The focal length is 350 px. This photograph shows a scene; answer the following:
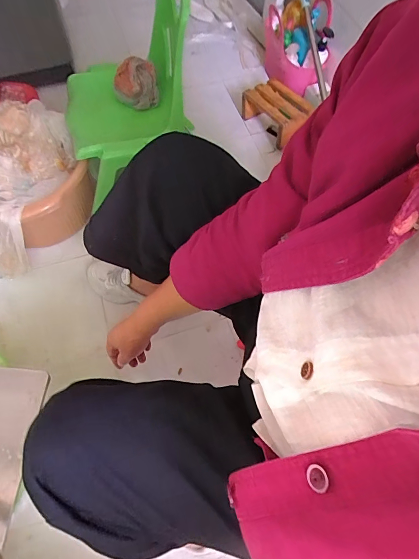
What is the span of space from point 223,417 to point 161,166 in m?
0.380

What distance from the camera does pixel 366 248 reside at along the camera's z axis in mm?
211

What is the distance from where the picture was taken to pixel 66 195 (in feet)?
2.784

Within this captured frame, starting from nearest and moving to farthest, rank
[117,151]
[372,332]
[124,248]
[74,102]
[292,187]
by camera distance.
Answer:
[372,332], [292,187], [124,248], [117,151], [74,102]

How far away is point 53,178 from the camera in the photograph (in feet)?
2.758

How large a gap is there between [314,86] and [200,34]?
1.640 ft

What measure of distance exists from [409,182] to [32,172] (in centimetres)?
85.8

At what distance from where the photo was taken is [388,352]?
0.667 feet

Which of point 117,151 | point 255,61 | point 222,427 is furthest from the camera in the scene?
point 255,61

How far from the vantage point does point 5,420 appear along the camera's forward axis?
625mm

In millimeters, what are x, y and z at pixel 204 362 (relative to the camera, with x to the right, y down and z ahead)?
(-13, 204, 859)

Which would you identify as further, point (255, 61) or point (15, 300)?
point (255, 61)

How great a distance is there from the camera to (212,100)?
1212 mm

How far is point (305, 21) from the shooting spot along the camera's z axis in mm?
1109

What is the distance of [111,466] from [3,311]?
695 mm

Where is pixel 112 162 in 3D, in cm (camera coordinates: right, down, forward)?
(-22.5, -27.2, 81.2)

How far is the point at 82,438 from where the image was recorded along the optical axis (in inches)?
13.71

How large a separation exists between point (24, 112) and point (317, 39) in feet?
2.963

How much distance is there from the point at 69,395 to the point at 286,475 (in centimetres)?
26.9

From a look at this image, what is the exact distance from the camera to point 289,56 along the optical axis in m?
1.130

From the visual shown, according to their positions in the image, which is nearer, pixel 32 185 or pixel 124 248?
pixel 124 248

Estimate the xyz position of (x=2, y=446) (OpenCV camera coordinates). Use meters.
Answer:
(-0.359, 0.288, 0.604)

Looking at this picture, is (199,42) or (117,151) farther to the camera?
(199,42)
